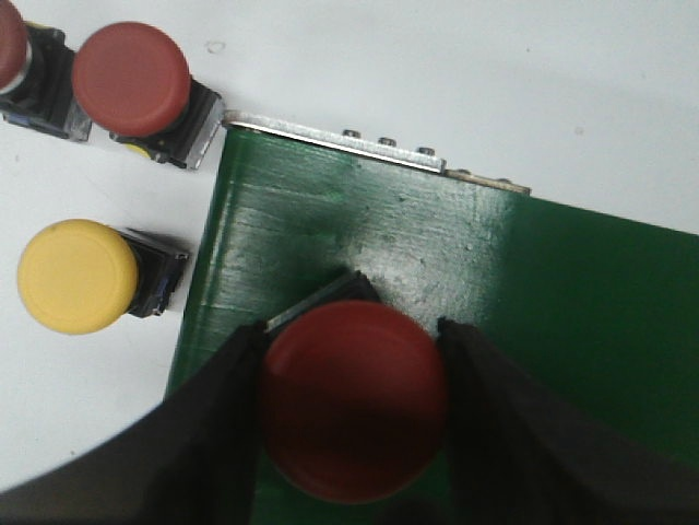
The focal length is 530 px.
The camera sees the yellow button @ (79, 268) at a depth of 7.1 inches.
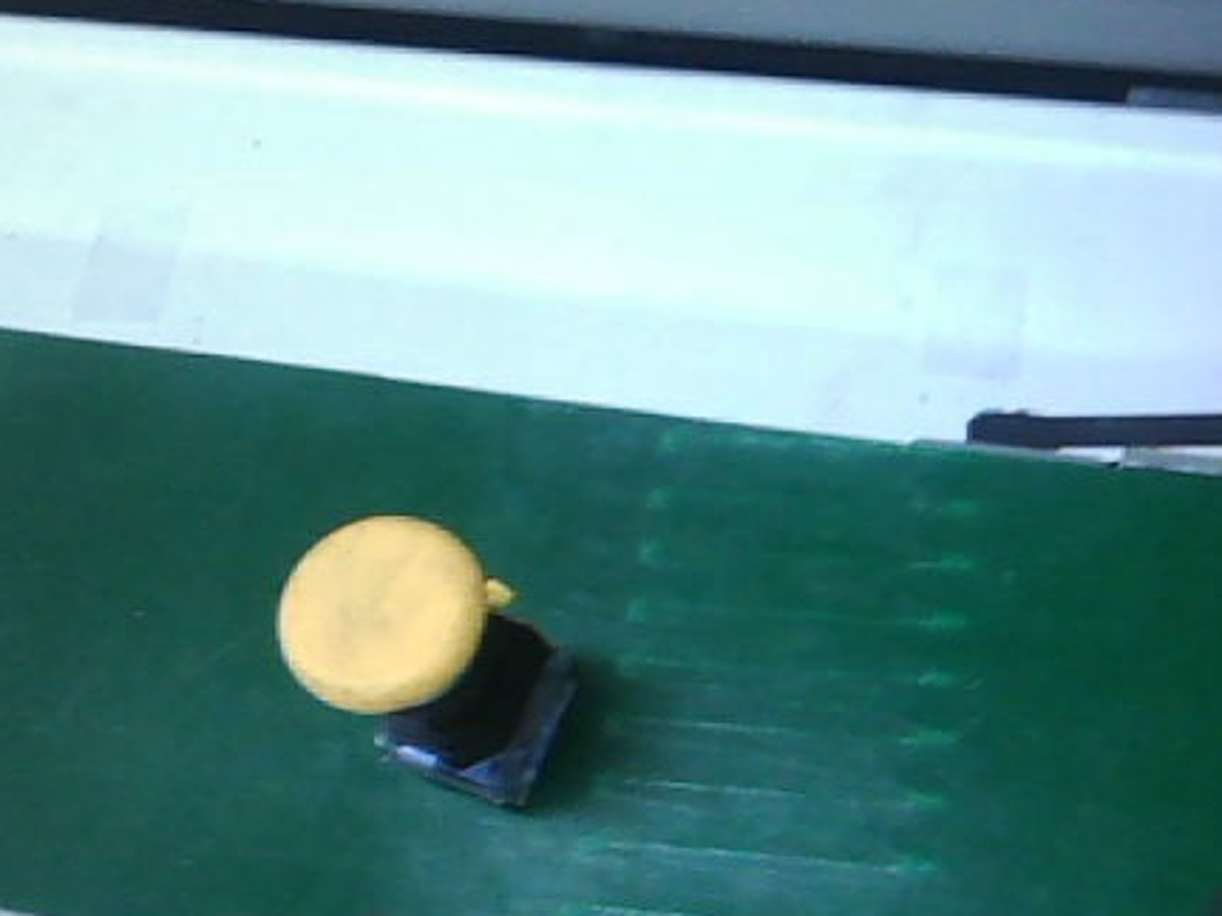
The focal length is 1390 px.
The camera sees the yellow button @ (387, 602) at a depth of 9.5 inches.
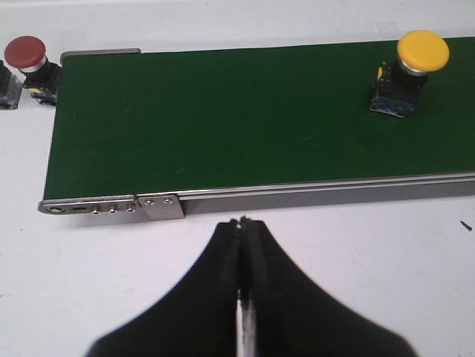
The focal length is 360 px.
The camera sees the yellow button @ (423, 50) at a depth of 11.6 inches.
